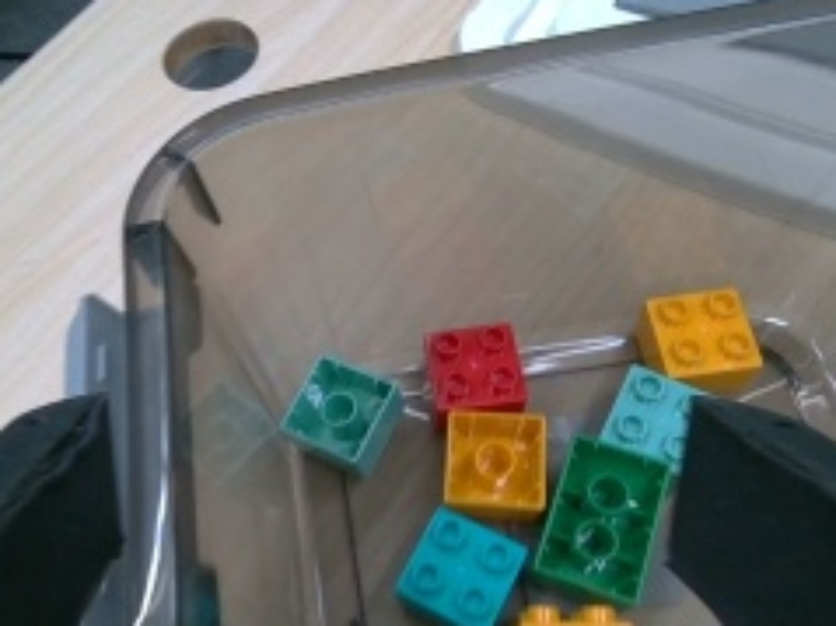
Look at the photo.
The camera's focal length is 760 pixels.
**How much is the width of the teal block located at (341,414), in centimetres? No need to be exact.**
4 cm

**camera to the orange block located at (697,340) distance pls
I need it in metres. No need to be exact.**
0.26 m

